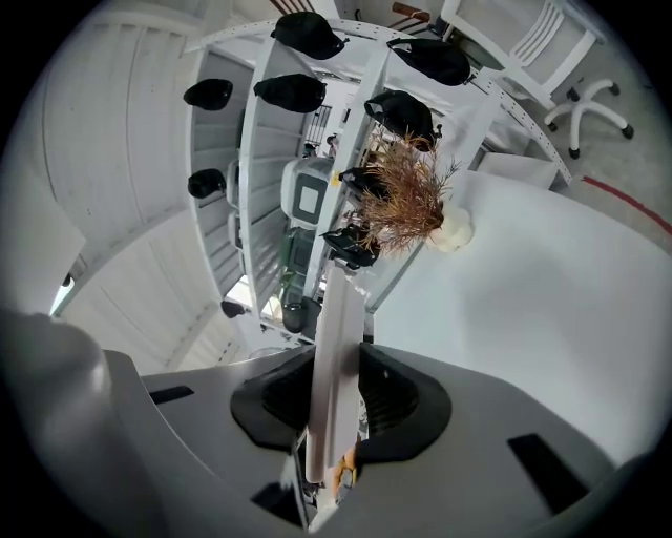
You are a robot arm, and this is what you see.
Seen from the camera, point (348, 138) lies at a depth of 461 millimetres.
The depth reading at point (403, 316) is 464 millimetres.
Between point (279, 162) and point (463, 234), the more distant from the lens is point (279, 162).
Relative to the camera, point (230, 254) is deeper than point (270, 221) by 274 millimetres.
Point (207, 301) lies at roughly 2413 millimetres from the camera.
